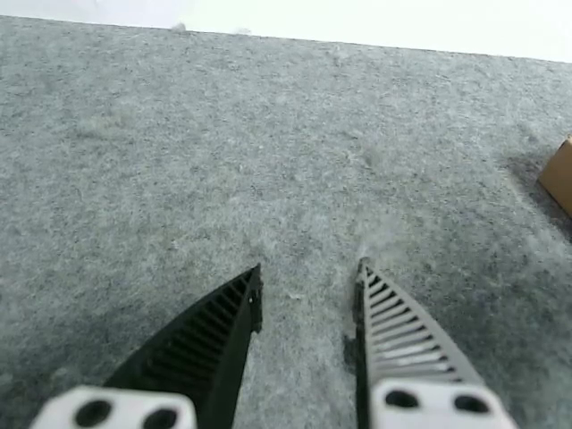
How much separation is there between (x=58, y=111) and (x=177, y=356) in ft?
0.850

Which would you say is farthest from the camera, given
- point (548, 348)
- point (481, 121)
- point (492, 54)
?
point (492, 54)

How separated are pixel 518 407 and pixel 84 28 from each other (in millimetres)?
427

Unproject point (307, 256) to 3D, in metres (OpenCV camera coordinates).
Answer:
(0.012, 0.025, 0.230)

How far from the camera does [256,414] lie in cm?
17.2

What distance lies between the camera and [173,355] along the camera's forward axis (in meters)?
0.092

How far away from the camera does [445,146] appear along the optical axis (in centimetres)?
32.0

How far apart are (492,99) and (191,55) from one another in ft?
0.916

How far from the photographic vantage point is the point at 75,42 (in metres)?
0.346

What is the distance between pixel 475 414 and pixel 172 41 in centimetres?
38.0

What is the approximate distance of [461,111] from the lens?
358 mm

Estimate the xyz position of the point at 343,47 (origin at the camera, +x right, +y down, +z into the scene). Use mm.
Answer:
(58, -167, 407)

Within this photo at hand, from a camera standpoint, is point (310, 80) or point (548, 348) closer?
point (548, 348)

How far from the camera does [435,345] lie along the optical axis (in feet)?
0.297

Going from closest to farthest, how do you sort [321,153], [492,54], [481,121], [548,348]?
[548,348] → [321,153] → [481,121] → [492,54]

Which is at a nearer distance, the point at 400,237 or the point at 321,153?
the point at 400,237

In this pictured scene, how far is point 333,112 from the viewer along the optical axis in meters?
0.331

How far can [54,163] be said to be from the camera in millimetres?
253

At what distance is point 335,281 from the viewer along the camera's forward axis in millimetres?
222

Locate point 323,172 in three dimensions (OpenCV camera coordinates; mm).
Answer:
(26, -28, 280)

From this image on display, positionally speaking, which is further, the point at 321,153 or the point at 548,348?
the point at 321,153

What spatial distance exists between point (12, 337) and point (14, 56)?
249 mm

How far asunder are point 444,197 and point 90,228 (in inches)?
8.89
